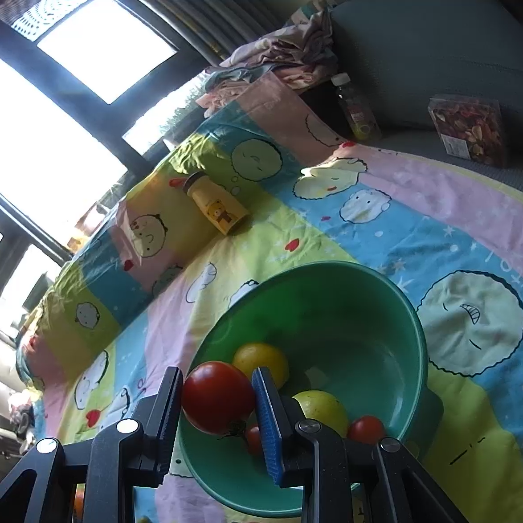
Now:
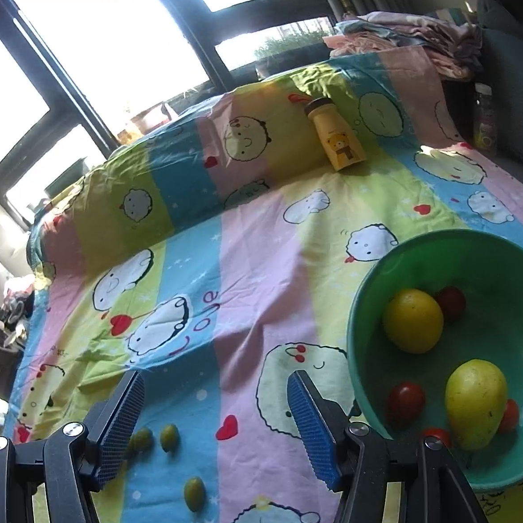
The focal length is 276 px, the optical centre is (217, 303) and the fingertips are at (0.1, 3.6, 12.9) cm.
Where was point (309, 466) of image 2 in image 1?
[201, 495]
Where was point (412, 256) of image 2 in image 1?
[245, 315]
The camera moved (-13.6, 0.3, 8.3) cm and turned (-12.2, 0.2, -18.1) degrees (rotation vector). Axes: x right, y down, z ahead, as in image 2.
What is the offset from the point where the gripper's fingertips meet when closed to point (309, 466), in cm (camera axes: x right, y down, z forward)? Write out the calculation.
Match in image 1: (201, 495)
Lens distortion: too large to triangulate
Estimated depth: about 16.5 cm
Right of the camera: about 6.6 cm
Down from the camera: about 11.7 cm
From the fingertips = (right, down, depth) - fingertips = (6.6, 11.7, 16.5) - (0.1, 3.6, 12.9) = (6.5, 8.1, 3.6) cm
Between the fingers? no
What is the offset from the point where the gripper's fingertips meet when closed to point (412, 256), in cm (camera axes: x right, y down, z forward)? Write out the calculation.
Match in image 1: (245, 315)
Lens distortion: too large to triangulate
Estimated depth: about 18.6 cm
Right of the camera: about 16.3 cm
Down from the camera: about -4.0 cm
From the fingertips = (right, down, depth) - fingertips = (16.3, -4.0, 18.6) - (0.1, 3.6, 12.9) = (16.2, -7.6, 5.7) cm
Between the fingers? no
